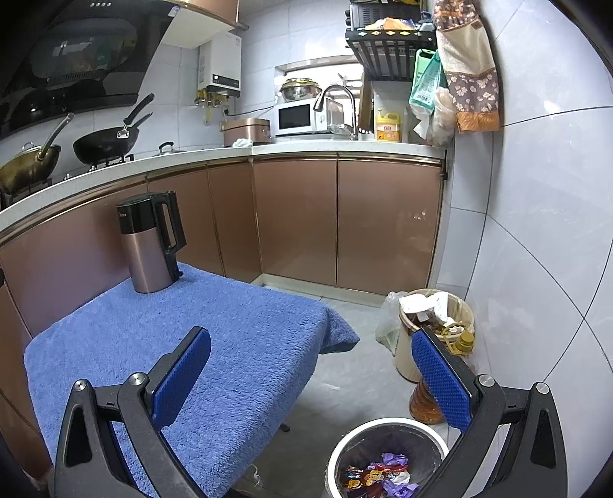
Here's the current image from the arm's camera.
Prompt: What depth would a depth sensor at the camera report for the round bin @ (347, 446)?
Response: 35.1 cm

Prompt: What's the camera's distance to the amber bottle @ (423, 402)?
Response: 55.2 cm

Prompt: From where this photo was taken, how far away is the point at (202, 104)?
Response: 120.8 cm

Prompt: Any idea how far the grey floor @ (345, 387) is from the point at (176, 341)?
Response: 60.7 cm

Prompt: What's the distance to the point at (435, 88) from the camera position?
Response: 51.9 cm

Prompt: ok so the grey floor @ (345, 387) and the blue towel @ (238, 345), which one is further away from the camera in this shot
Response: the grey floor

Prompt: Please tell me whether the point at (176, 341) or the point at (250, 155) is farther from the camera.
Response: the point at (250, 155)

